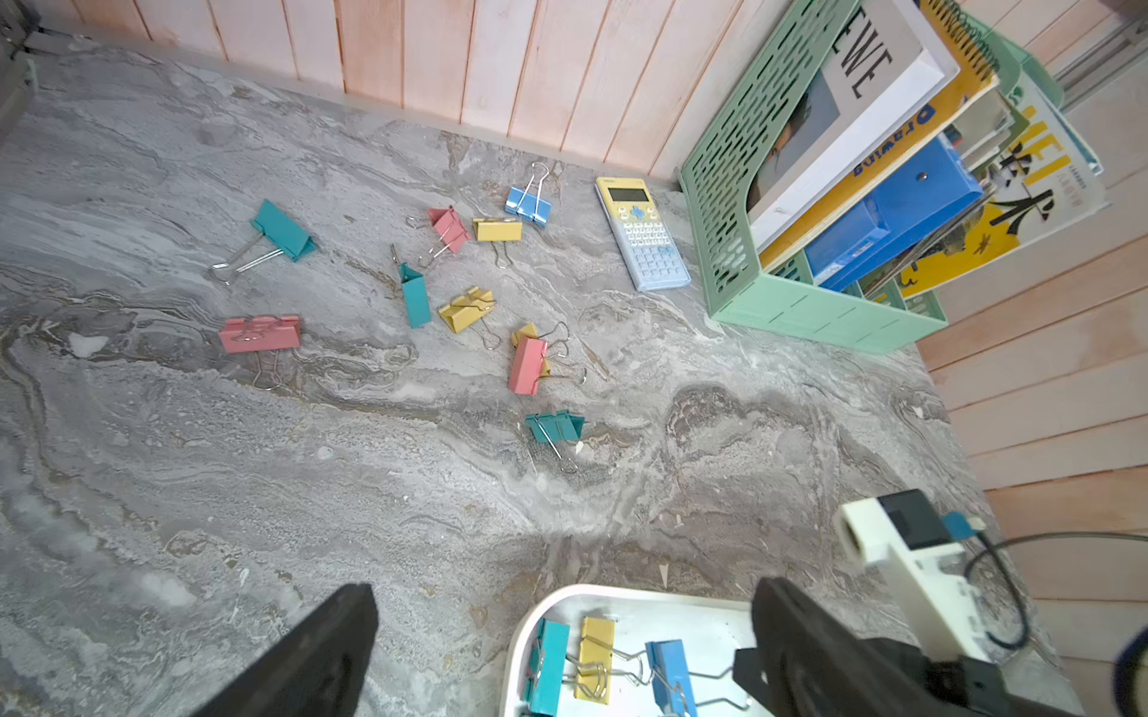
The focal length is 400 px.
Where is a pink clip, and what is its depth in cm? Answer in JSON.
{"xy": [265, 332], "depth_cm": 31.7}
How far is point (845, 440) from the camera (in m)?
0.508
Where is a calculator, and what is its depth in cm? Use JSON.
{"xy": [655, 264], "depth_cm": 49.5}
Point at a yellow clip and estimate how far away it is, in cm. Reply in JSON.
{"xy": [472, 305], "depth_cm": 38.5}
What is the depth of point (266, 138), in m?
0.407
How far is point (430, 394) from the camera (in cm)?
36.0
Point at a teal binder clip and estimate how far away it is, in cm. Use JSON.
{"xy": [292, 242], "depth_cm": 36.3}
